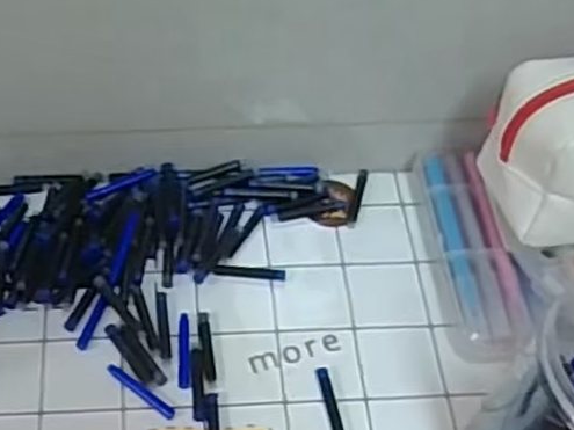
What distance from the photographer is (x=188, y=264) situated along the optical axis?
0.550 metres

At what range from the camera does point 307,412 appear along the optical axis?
50.3cm

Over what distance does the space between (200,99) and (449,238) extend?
0.189 meters

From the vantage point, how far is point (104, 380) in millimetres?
498

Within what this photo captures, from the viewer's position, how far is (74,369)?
0.502 meters

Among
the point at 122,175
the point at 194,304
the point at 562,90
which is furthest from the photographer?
the point at 122,175

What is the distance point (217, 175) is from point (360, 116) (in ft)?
0.346

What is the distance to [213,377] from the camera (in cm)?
50.8

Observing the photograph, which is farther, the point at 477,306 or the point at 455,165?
the point at 455,165

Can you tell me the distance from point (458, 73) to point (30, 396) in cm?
33.7

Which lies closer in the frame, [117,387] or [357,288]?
[117,387]

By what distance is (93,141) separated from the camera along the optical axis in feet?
1.932

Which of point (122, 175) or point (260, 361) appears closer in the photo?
point (260, 361)

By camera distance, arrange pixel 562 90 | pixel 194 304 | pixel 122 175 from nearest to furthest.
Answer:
pixel 562 90 → pixel 194 304 → pixel 122 175

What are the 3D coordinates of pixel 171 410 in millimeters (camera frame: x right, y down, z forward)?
(-68, 116, 492)

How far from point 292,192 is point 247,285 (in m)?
0.081

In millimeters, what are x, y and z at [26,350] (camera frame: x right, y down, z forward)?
(-160, 83, 508)

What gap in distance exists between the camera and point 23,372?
498 millimetres

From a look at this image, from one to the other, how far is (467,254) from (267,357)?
0.480ft

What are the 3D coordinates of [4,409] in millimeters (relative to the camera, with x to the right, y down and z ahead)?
(-166, 114, 483)

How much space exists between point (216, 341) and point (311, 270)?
8.4 cm

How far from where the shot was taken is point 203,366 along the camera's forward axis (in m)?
0.510

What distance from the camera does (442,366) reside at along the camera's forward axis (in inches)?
20.95
